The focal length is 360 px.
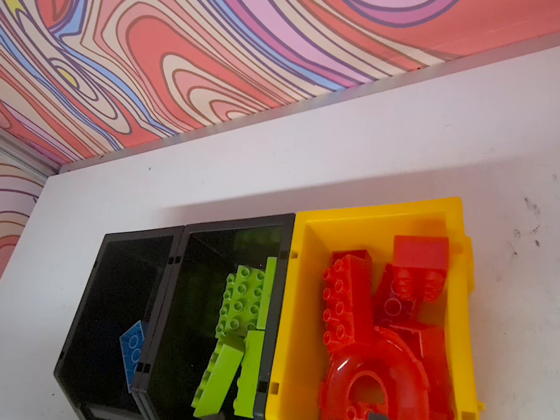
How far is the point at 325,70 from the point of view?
453mm

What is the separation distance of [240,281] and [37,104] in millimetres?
522

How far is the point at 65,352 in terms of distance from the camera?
34.7cm

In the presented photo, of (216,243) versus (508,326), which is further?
(216,243)

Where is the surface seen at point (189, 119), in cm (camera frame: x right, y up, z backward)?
(-14.3, 13.3, -58.0)

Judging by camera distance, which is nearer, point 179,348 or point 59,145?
point 179,348

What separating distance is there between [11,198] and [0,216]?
38 millimetres

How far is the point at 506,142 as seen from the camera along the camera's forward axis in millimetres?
312

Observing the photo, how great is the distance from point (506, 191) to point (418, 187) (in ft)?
0.23

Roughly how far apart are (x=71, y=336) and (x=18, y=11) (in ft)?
1.32

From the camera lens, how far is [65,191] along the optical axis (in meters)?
0.68

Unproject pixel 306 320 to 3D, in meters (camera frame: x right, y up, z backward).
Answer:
(0.020, -0.077, -0.257)

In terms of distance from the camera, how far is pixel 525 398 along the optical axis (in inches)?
8.76

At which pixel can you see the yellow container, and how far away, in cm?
[459,301], 19.9 cm

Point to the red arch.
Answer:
(374, 378)

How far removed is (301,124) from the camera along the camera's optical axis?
1.482 feet

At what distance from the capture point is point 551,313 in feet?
0.78

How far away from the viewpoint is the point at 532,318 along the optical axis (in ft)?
0.79

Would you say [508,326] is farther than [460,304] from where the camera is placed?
Yes
